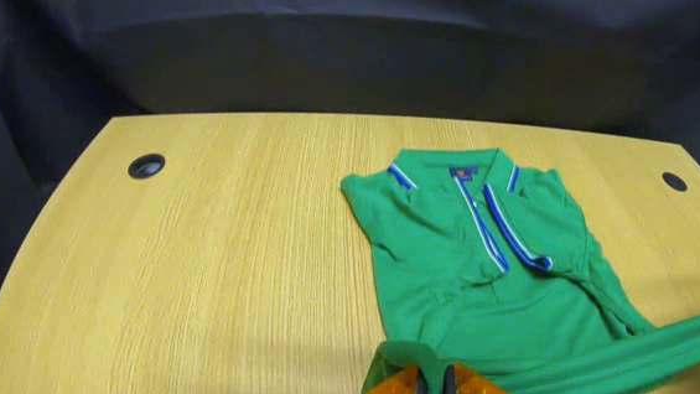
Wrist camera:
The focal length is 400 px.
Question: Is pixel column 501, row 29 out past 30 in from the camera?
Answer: Nope.

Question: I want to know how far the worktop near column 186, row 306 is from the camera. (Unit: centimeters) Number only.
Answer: 34.7

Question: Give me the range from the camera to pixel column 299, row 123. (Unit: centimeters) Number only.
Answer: 59.3

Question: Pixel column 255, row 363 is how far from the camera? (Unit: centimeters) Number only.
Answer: 30.5

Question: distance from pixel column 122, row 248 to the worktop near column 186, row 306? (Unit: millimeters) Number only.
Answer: 128

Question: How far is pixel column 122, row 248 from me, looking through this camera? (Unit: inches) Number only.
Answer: 15.7

